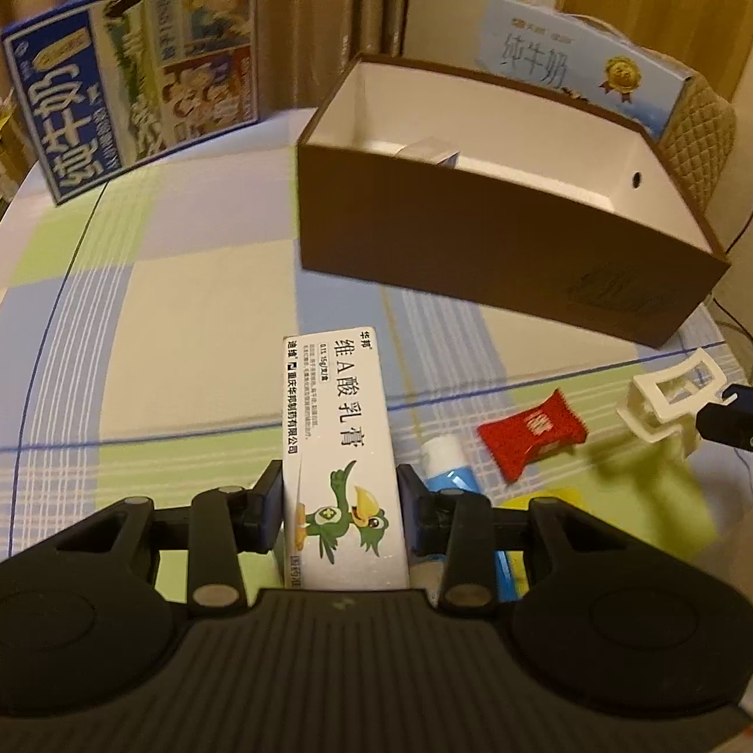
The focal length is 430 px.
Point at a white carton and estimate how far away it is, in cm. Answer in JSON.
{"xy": [342, 519], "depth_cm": 12.8}
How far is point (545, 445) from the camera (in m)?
0.253
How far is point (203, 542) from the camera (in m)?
0.076
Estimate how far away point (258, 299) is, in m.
0.334
